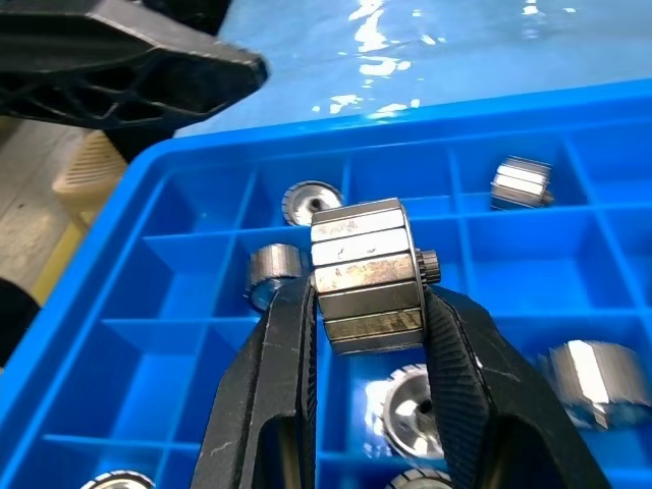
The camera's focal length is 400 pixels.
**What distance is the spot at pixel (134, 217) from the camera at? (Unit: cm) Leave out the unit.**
19.7

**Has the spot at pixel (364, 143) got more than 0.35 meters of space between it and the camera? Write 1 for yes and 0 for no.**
0

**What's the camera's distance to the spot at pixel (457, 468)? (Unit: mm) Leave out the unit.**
72

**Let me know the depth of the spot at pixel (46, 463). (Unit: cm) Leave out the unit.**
14.0

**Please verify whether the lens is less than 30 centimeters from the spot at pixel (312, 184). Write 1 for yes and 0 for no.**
1

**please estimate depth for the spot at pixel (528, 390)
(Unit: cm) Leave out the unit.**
6.2

